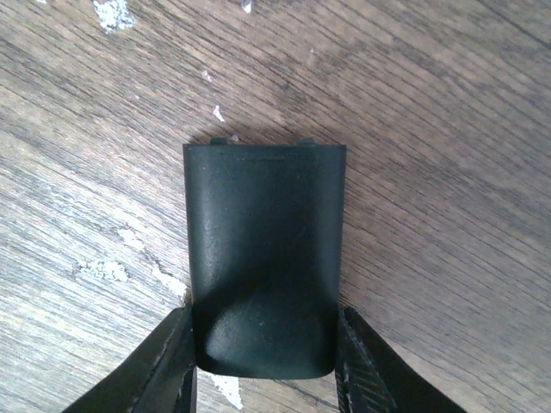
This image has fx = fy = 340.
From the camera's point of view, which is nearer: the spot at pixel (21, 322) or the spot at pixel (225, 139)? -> spot at pixel (225, 139)
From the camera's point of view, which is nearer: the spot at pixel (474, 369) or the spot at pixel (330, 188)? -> spot at pixel (330, 188)
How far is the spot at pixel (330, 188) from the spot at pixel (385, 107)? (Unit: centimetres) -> 2.4
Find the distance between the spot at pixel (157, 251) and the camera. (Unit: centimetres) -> 9.4
